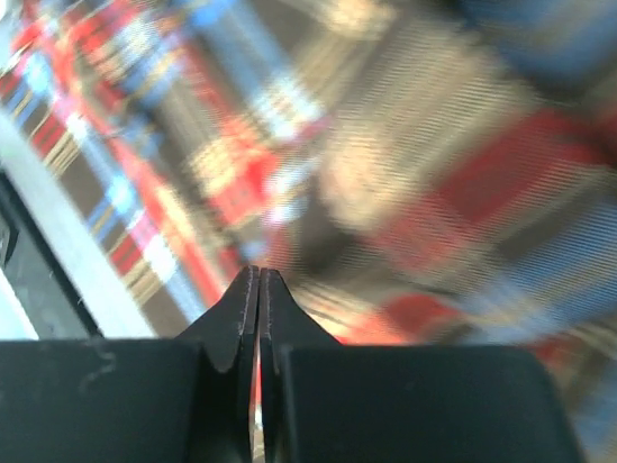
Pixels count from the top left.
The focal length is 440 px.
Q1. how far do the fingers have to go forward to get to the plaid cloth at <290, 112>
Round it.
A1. 7 cm.

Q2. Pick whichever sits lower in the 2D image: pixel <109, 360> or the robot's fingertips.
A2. Pixel <109, 360>.

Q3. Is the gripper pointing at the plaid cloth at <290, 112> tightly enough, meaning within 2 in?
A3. Yes.

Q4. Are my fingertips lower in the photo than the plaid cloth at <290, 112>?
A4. Yes.

